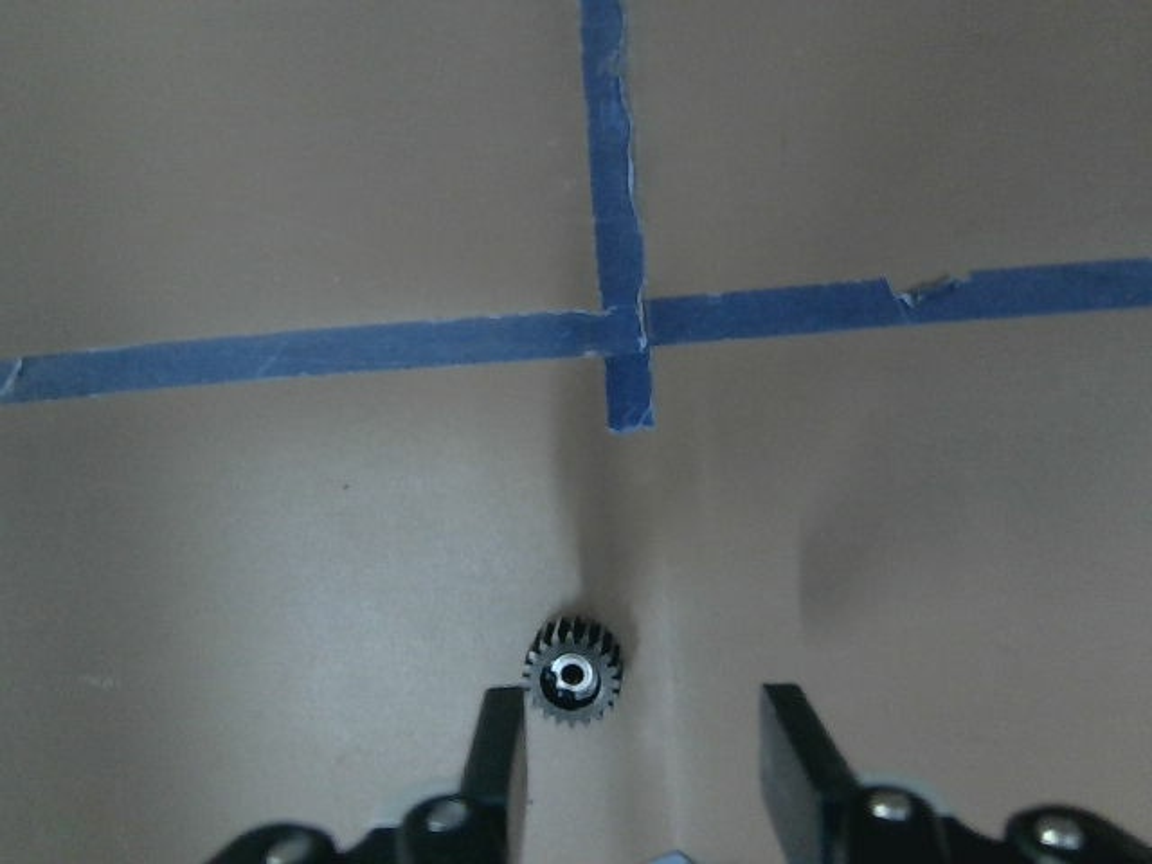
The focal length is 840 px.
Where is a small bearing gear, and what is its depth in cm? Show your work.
Position in the image: (573, 666)
Edge pixels: (573, 618), (573, 724)
Span in the image = 724 − 618 = 106 px
Physical span ≈ 2.3 cm
Depth = focal length × physical span ÷ span in the image = 840 × 2.3 ÷ 106 = 18.2 cm
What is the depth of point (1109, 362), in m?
0.17
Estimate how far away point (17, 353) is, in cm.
18.7
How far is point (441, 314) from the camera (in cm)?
17.9
